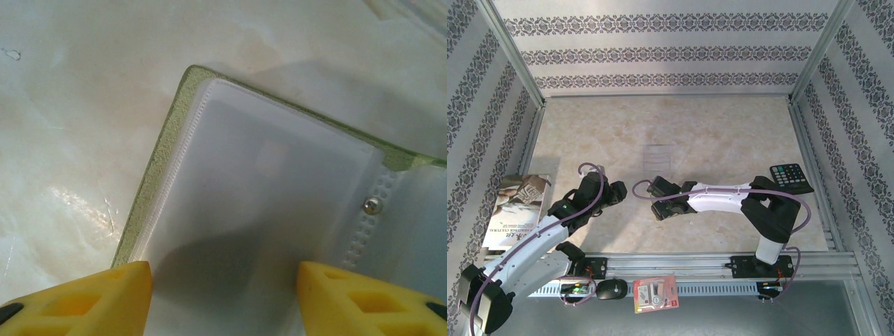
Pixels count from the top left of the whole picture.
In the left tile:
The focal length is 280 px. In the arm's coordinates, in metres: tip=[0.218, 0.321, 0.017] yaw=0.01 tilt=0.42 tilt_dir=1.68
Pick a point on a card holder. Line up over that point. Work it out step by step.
Card holder: pixel (265, 210)
Spot straight below the gripper: (226, 267)
Gap right in the picture: about 0.014 m
Gap up in the picture: about 0.020 m
Picture right, in the arm's axes = (cos(yaw), sin(yaw)) = (cos(0.01), sin(0.01)) = (1.000, 0.010)
Picture up, in the arm's axes = (-sin(yaw), cos(yaw)) = (-0.010, 1.000)
Move = gap right * picture right + gap up * picture up = 0.014 * (1.000, 0.010) + 0.020 * (-0.010, 1.000) = (0.014, 0.020) m
Target = tip + move = (0.218, 0.321) + (0.014, 0.020) = (0.232, 0.341) m
Length of the move = sqrt(0.014^2 + 0.020^2) = 0.024 m
Lined up before moving (within 0.02 m)? 0.024 >= 0.02, so no
